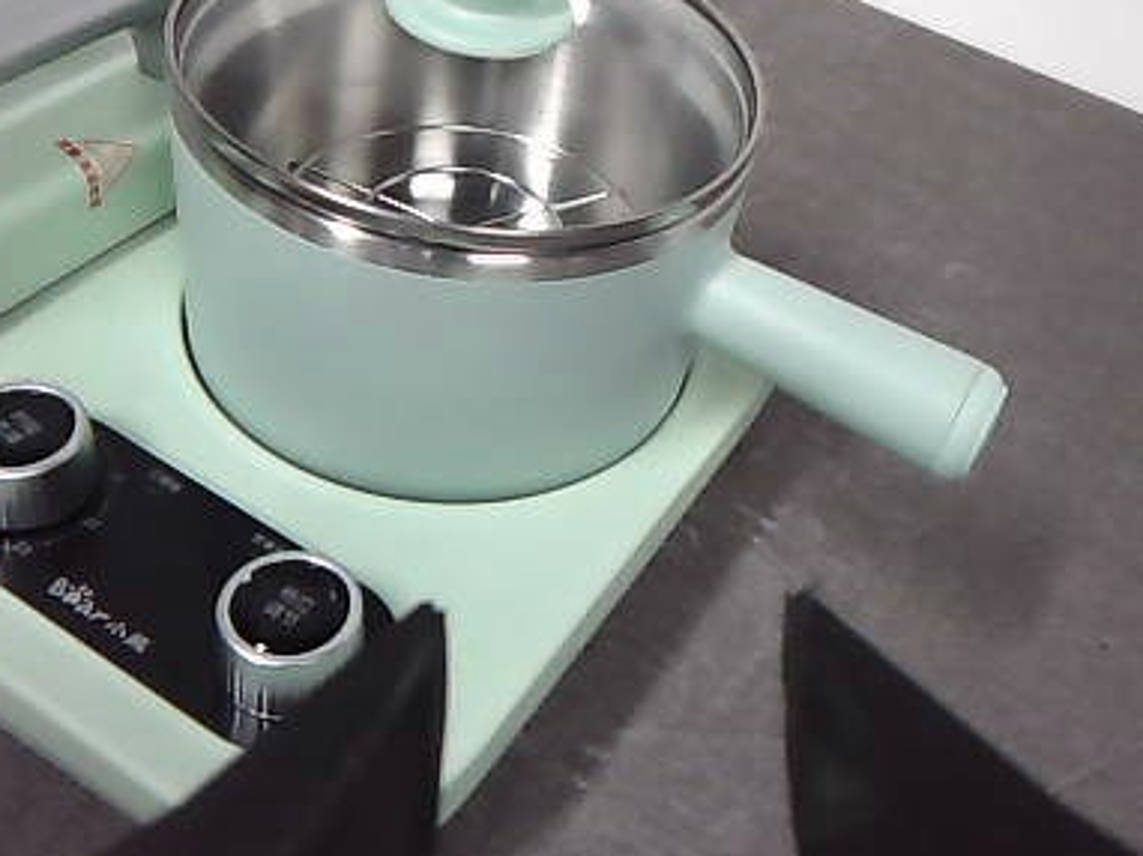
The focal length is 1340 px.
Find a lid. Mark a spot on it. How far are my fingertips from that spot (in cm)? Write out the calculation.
Where the fingertips would meet: pixel (621, 645), depth: about 12.3 cm
Lid: pixel (581, 130), depth: about 40.4 cm
Ahead = object depth - fingertip depth = 40.4 - 12.3 = 28.1 cm
Right of the fingertips: about -1.0 cm
Down from the fingertips: about -8.7 cm
Total distance = sqrt(ahead^2 + right^2 + down^2) = sqrt(28.1^2 + (-1.0)^2 + (-8.7)^2) = 29.4 cm
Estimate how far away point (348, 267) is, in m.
0.32
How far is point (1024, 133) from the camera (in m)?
0.67
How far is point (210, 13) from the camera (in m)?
0.36
